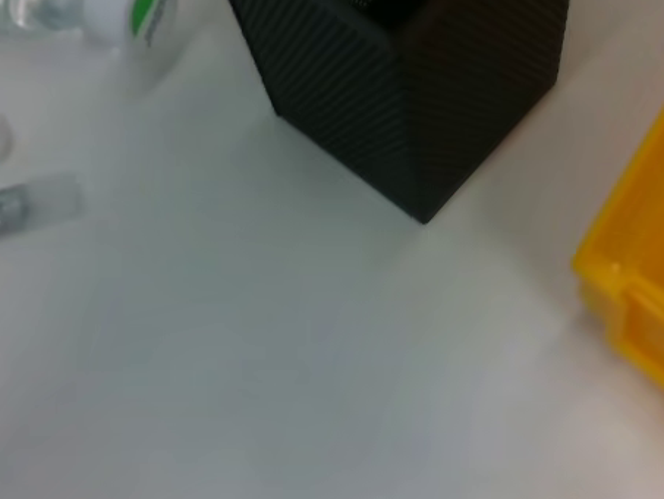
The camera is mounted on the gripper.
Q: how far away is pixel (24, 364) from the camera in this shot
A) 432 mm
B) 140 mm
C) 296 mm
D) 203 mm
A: C) 296 mm
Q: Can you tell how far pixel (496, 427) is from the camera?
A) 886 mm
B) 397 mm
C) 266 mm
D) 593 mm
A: C) 266 mm
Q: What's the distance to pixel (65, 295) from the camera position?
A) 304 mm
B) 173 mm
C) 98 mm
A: A) 304 mm
